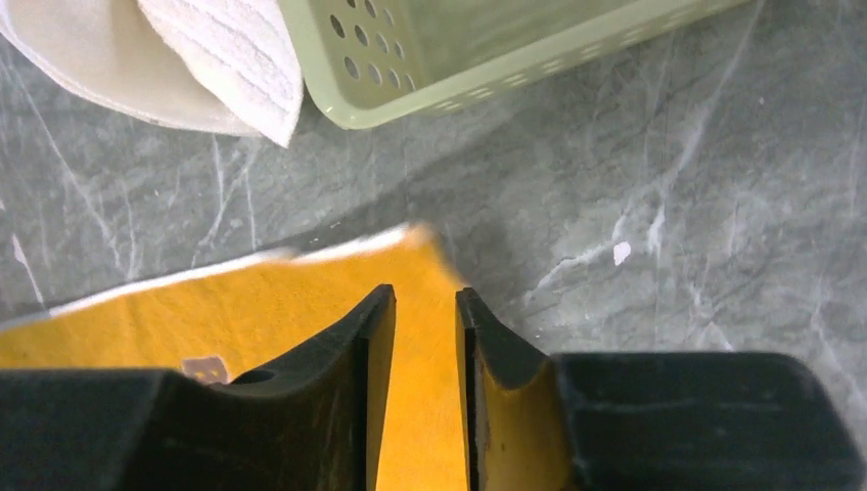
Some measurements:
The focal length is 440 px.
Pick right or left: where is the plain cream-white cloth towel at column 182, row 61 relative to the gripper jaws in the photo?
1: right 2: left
2

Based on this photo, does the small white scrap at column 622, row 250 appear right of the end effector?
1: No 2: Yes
2

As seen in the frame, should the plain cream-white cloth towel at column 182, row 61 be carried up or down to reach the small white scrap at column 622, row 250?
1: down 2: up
1

